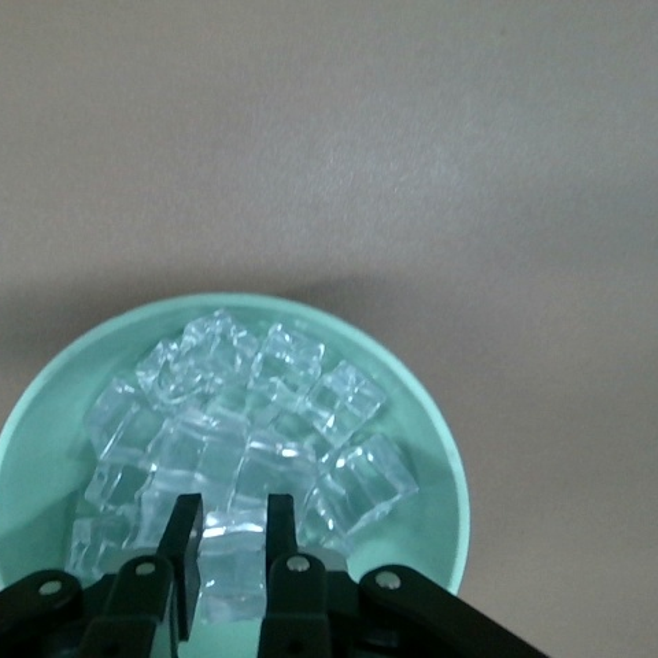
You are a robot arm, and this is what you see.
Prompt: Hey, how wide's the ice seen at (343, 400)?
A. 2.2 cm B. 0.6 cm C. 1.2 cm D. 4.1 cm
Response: A. 2.2 cm

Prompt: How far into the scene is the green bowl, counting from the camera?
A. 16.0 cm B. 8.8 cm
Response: A. 16.0 cm

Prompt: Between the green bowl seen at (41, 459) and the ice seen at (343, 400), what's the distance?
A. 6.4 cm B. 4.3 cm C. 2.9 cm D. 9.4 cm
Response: D. 9.4 cm

